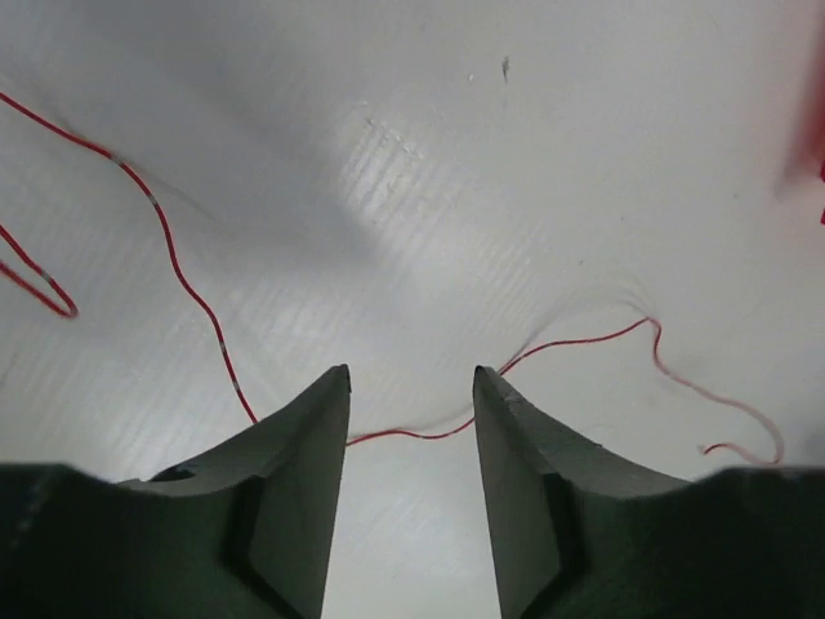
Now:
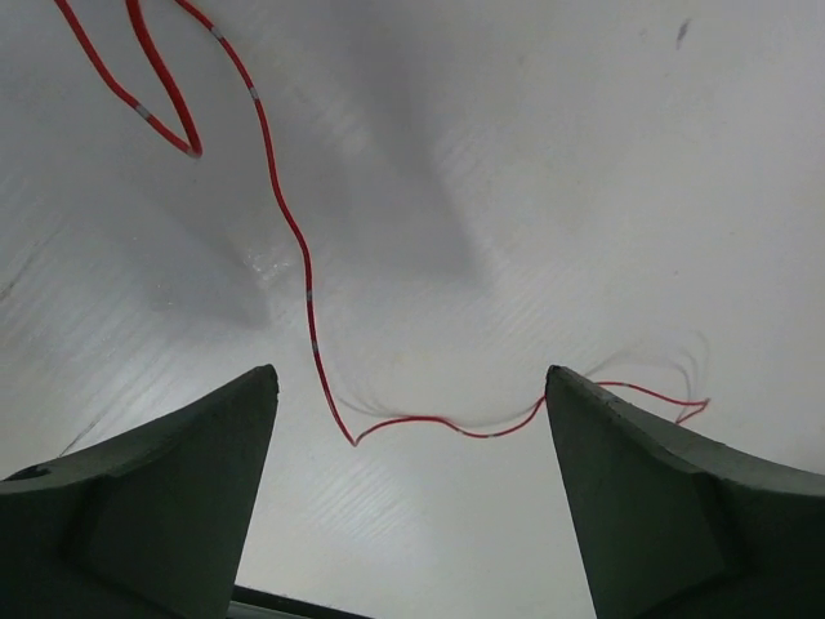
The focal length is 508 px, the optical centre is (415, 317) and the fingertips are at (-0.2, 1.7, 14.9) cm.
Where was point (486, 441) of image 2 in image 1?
[448, 441]
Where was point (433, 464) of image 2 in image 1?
[405, 472]
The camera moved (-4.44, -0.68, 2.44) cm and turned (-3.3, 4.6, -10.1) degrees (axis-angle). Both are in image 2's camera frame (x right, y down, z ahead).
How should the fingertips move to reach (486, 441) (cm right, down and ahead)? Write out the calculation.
Same point in image 1: (448, 441)
Lens distortion: small
Without the rotation = (448, 441) rotated by (3.3, -4.6, 10.1) degrees = (388, 411)
Shift in x = 388 - 486 = -98 px
Pixels from centre = 388 - 415 = -27 px
Depth = (focal length * move right - pixels from centre * move ahead) / shift = (508 * (-4.44) - (-27) * 2.44) / (-98) = (-2255.52 - (-65.88)) / (-98) = -2189.64 / (-98) = 22.3 cm
Right of the camera = (x - centre x) * depth / focal length = (486 - 415) * 22.3 / 508 = 3.1 cm
Down from the camera = (y - centre y) * depth / focal length = (441 - 317) * 22.3 / 508 = 5.4 cm
From the fingertips = (right, down, depth) - fingertips = (3.1, 5.4, 22.3) - (-0.2, 1.7, 14.9) = (3.3, 3.7, 7.4) cm
Between the fingers? no
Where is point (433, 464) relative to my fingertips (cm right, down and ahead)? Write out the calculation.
Same point in image 1: (405, 472)
Lens distortion: small
Without the rotation = (405, 472) rotated by (3.3, -4.6, 10.1) degrees = (340, 434)
Shift in x = 340 - 433 = -93 px
Pixels from centre = 340 - 415 = -75 px
Depth = (focal length * move right - pixels from centre * move ahead) / shift = (508 * (-4.44) - (-75) * 2.44) / (-93) = (-2255.52 - (-183)) / (-93) = -2072.52 / (-93) = 22.3 cm
Right of the camera = (x - centre x) * depth / focal length = (433 - 415) * 22.3 / 508 = 0.8 cm
Down from the camera = (y - centre y) * depth / focal length = (464 - 317) * 22.3 / 508 = 6.5 cm
From the fingertips = (right, down, depth) - fingertips = (0.8, 6.5, 22.3) - (-0.2, 1.7, 14.9) = (1.0, 4.8, 7.4) cm
Between the fingers? no
